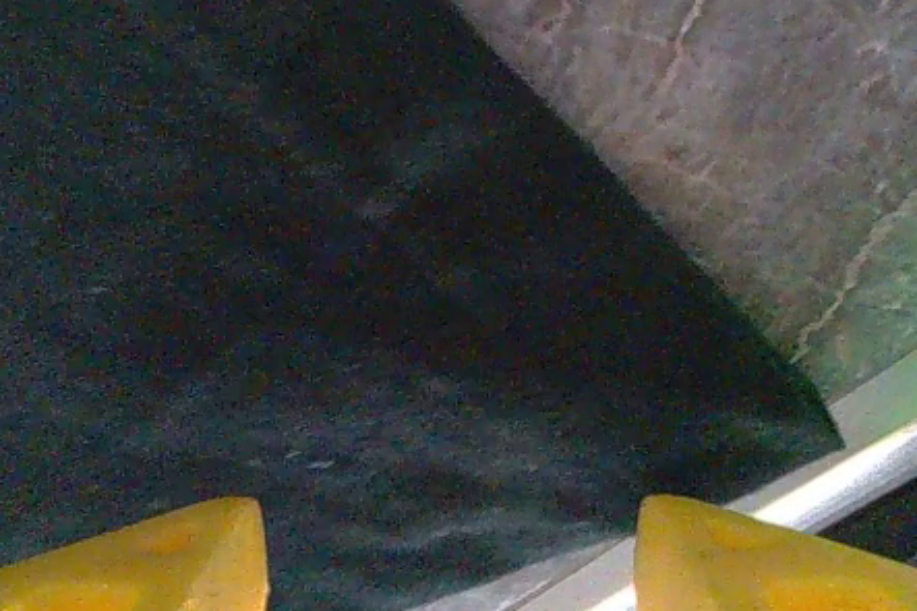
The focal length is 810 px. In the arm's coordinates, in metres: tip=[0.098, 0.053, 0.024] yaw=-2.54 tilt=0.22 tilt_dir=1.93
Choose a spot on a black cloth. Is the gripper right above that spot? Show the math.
Black cloth: pixel (170, 206)
Spot straight below the gripper: (455, 453)
Offset right in the picture ~ -0.029 m
Offset up in the picture ~ 0.037 m
Picture right, in the arm's axes = (cos(yaw), sin(yaw)) = (cos(-2.54), sin(-2.54)) = (-0.824, -0.566)
Picture up, in the arm's axes = (-sin(yaw), cos(yaw)) = (0.566, -0.824)
Move = offset right * picture right + offset up * picture up = -0.029 * (-0.824, -0.566) + 0.037 * (0.566, -0.824) = (0.045, -0.014) m
Target = tip + move = (0.098, 0.053) + (0.045, -0.014) = (0.143, 0.039) m
Length of the move = sqrt(0.045**2 + (-0.014)**2) = 0.047 m
Lined up (within 0.02 m)? 0.047 >= 0.02, so no
